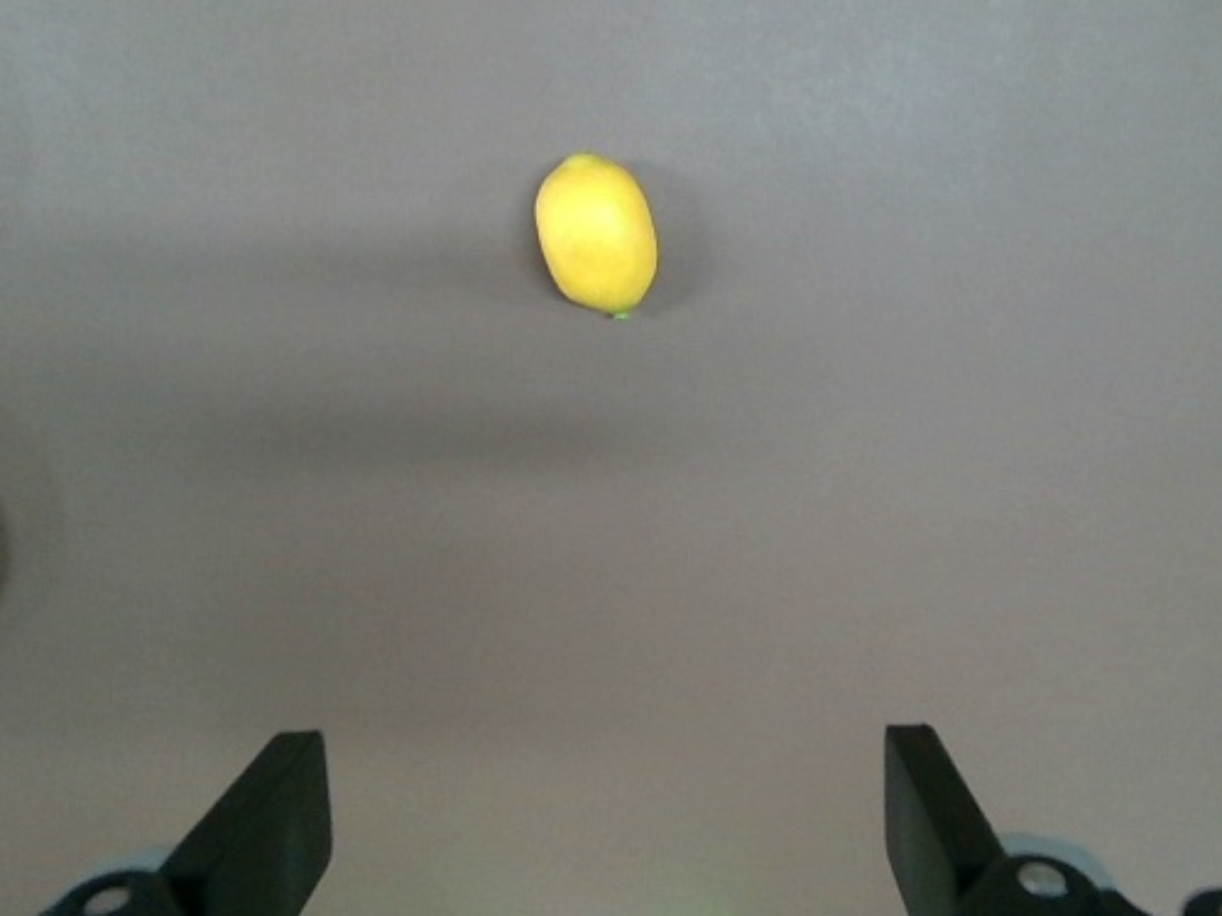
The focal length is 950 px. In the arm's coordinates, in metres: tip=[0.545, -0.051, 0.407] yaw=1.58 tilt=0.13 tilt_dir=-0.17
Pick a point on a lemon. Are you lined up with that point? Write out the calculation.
Lemon: pixel (593, 209)
Spot straight below the gripper: (662, 331)
Offset right in the image: about -0.033 m
Offset up in the image: about 0.073 m
Image right, in the arm's axes = (cos(yaw), sin(yaw)) = (cos(1.58), sin(1.58)) = (-0.009, 1.000)
Image up, in the arm's axes = (-sin(yaw), cos(yaw)) = (-1.000, -0.009)
Move = offset right * image right + offset up * image up = -0.033 * (-0.009, 1.000) + 0.073 * (-1.000, -0.009) = (-0.073, -0.034) m
Target = tip + move = (0.545, -0.051) + (-0.073, -0.034) = (0.472, -0.085) m
Length of the move = sqrt((-0.073)^2 + (-0.034)^2) = 0.081 m
Lined up (within 0.02 m)? 0.081 >= 0.02, so no
